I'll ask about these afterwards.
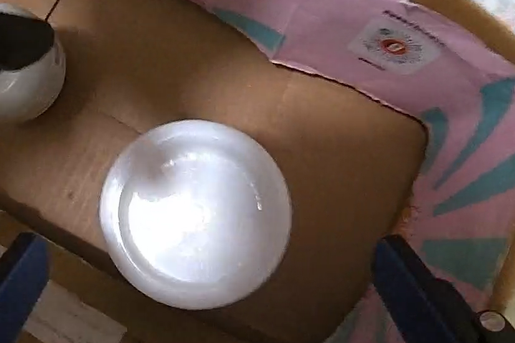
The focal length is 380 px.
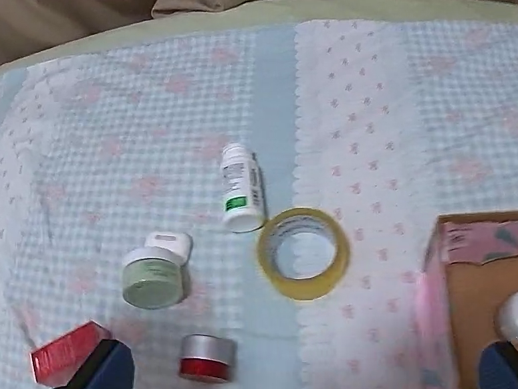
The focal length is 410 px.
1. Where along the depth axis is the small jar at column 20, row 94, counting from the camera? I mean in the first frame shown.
14.4 centimeters
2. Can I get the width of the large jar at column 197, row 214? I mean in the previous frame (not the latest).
6.7 centimeters
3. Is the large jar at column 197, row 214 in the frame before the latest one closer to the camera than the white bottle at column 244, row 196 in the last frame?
Yes
